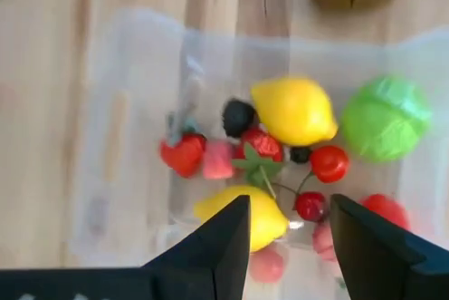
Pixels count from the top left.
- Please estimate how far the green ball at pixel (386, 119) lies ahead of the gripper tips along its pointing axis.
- Around 2.9 inches
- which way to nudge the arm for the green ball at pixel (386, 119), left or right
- Right
